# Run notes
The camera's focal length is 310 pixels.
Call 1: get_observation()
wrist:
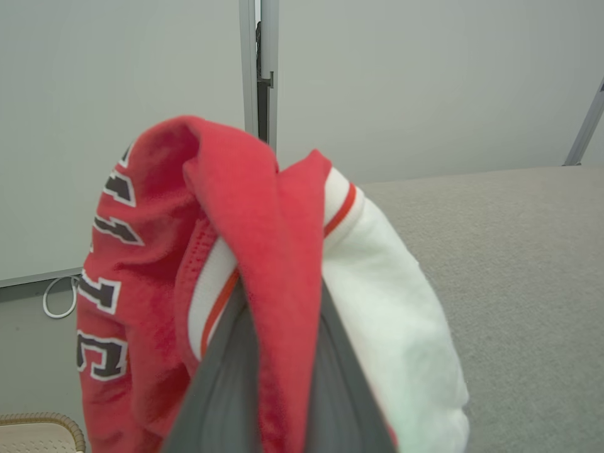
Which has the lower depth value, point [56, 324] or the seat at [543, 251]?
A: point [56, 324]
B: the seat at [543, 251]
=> B: the seat at [543, 251]
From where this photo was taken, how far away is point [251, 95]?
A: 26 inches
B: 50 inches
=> A: 26 inches
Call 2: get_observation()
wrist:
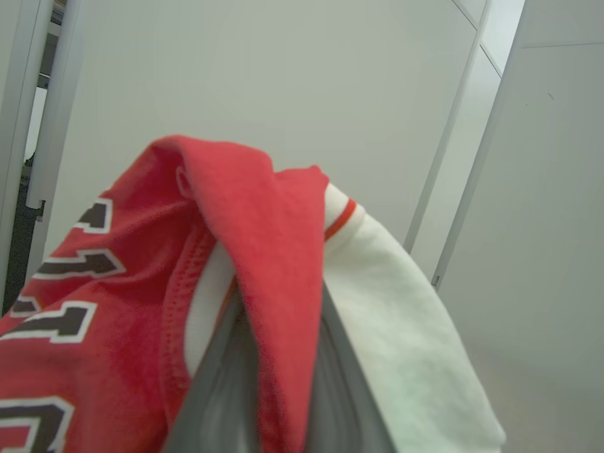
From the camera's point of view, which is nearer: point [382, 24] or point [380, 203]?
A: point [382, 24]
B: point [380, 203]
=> A: point [382, 24]
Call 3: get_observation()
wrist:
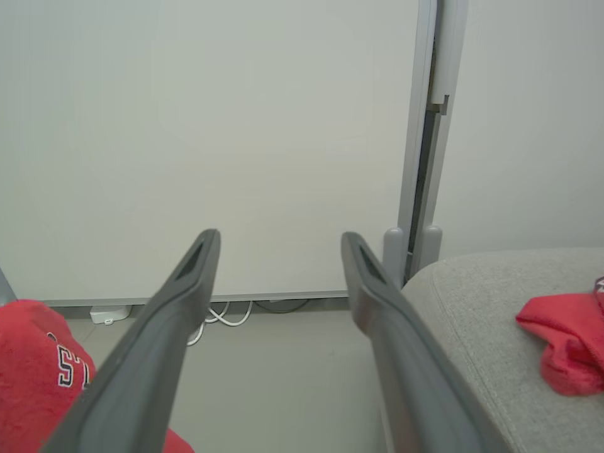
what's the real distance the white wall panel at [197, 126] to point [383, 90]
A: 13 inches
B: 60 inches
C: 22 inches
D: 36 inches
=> A: 13 inches
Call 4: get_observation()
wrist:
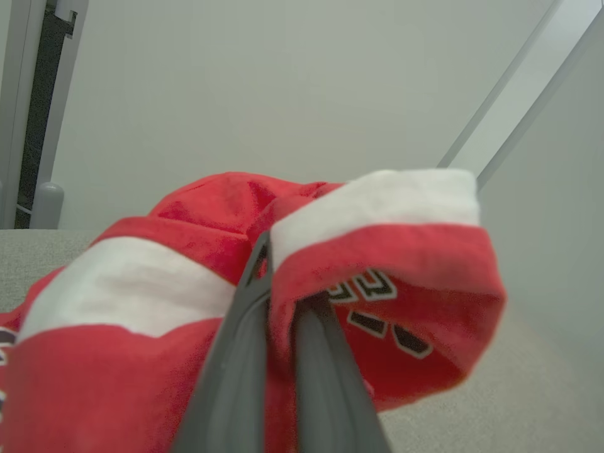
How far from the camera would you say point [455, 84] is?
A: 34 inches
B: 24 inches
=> A: 34 inches
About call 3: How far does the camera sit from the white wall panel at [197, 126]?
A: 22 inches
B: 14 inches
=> A: 22 inches
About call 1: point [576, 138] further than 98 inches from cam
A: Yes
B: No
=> B: No
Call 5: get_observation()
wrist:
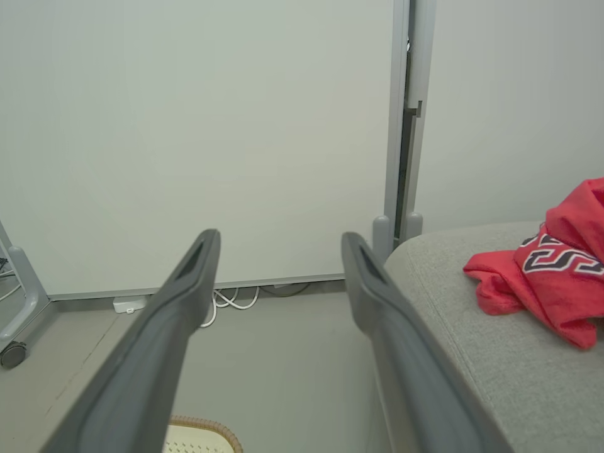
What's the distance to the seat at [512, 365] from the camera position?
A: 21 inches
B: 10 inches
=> B: 10 inches
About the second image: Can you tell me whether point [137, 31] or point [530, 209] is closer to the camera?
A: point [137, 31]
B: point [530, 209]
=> A: point [137, 31]
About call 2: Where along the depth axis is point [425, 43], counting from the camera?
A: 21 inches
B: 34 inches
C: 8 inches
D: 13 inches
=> B: 34 inches
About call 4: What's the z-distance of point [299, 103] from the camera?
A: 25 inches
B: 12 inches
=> A: 25 inches
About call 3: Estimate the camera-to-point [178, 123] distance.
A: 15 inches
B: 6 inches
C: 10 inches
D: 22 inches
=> D: 22 inches
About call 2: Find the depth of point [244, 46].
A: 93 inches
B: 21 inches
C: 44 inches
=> B: 21 inches
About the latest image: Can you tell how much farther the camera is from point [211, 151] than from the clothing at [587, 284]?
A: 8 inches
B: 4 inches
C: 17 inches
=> C: 17 inches
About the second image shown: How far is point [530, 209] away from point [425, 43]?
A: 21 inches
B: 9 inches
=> A: 21 inches
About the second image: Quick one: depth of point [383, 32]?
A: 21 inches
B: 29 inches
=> B: 29 inches
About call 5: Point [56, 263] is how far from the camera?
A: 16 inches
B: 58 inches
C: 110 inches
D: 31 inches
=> D: 31 inches
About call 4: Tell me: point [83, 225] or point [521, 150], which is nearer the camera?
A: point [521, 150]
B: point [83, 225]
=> B: point [83, 225]
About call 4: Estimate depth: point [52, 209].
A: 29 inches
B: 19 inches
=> B: 19 inches
